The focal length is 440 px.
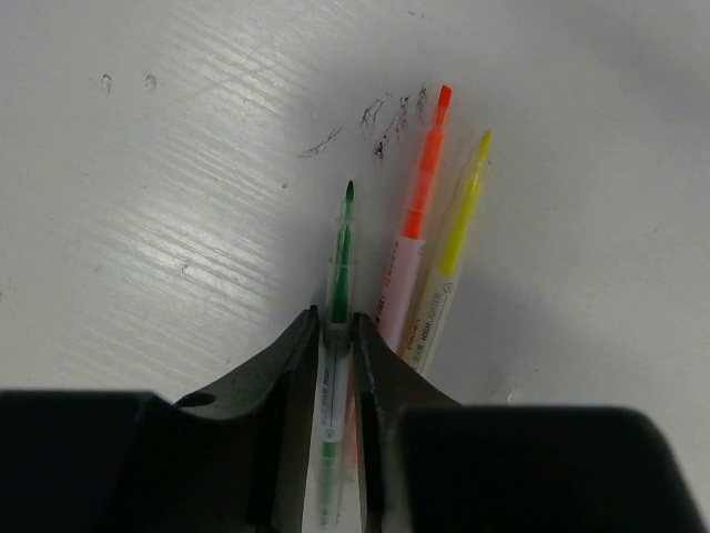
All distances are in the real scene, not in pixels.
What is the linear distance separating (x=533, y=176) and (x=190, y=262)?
116 millimetres

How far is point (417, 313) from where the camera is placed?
151 millimetres

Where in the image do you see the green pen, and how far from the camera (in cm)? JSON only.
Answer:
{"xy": [342, 250], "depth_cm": 14.3}

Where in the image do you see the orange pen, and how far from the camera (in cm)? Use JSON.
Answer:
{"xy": [422, 189], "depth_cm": 13.7}

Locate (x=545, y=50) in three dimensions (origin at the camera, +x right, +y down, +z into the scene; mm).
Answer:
(57, -65, 128)

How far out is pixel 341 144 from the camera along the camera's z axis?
0.440ft

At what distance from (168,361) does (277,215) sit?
2.65 inches

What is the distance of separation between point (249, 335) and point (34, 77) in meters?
0.101

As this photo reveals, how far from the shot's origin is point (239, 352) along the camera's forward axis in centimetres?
15.5

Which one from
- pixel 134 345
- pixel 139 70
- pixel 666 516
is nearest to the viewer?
pixel 666 516

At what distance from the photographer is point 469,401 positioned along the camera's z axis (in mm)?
167

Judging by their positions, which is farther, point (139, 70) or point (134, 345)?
point (134, 345)

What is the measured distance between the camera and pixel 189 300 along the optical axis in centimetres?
14.8

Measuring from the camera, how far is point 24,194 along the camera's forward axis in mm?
134

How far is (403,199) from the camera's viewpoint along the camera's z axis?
0.140 metres

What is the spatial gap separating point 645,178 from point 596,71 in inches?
1.54

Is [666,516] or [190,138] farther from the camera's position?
[190,138]

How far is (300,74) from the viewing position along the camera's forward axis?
0.417 feet

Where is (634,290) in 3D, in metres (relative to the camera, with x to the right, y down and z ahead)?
(0.101, 0.008, 0.155)
